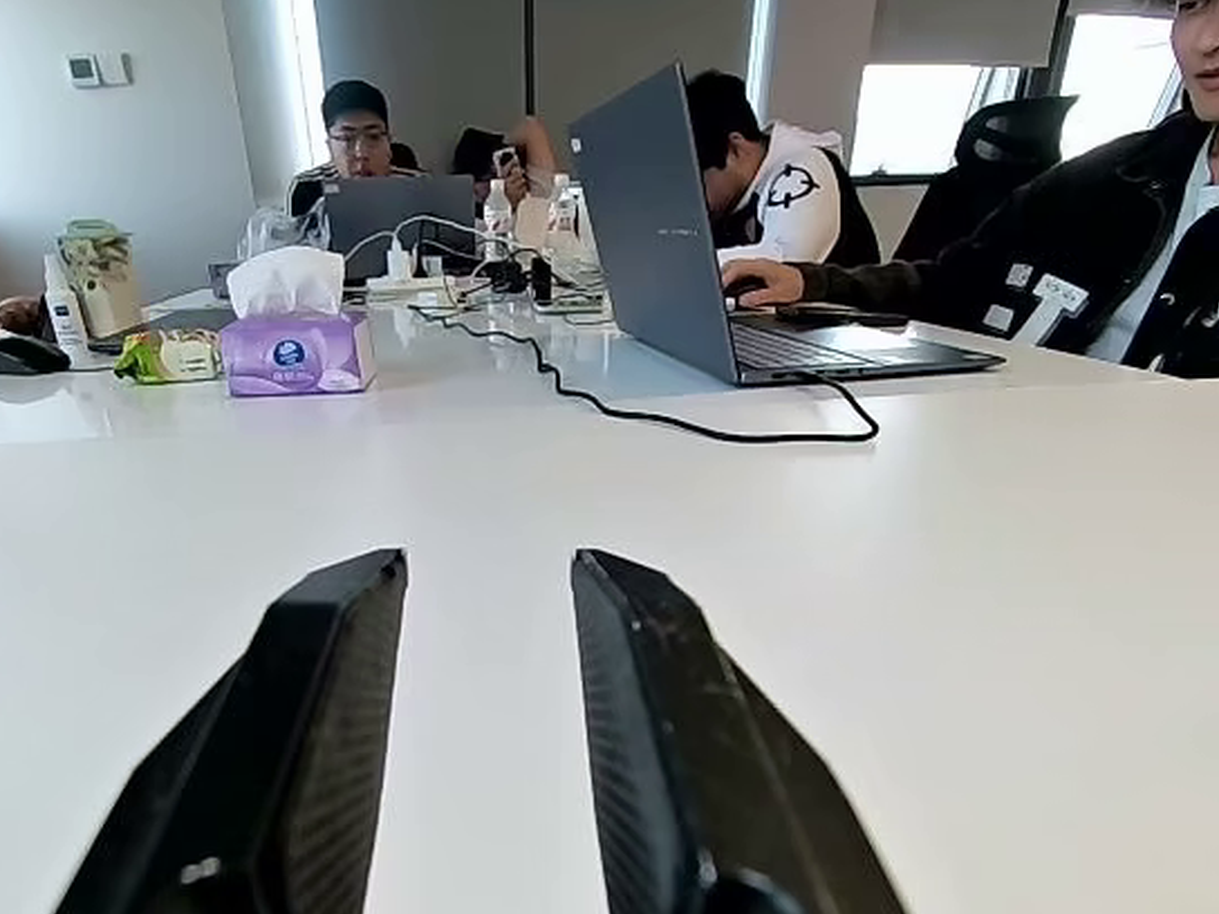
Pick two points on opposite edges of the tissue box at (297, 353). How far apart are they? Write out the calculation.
True span: about 6.6 cm
Endpoints: (296, 314), (299, 392)
Apparent span = sqrt((299 - 296)^2 + (392 - 314)^2) = 78 px
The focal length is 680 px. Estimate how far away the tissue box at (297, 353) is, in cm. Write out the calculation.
Depth = focal length * true span / apparent span = 680 * 6.6 / 78 = 57.5 cm
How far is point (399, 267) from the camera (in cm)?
143.5
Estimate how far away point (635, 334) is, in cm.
80.4
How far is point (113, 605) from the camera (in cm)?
29.3
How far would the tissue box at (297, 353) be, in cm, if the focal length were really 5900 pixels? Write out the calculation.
Depth = focal length * true span / apparent span = 5900 * 6.6 / 78 = 499.2 cm
